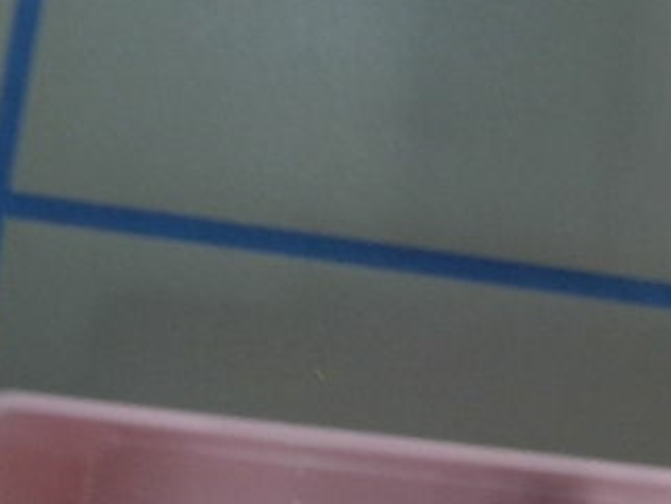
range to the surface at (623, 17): 38.8cm
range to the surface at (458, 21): 38.8cm
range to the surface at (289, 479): 35.0cm
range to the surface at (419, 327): 36.4cm
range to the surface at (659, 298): 36.6cm
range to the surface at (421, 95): 38.2cm
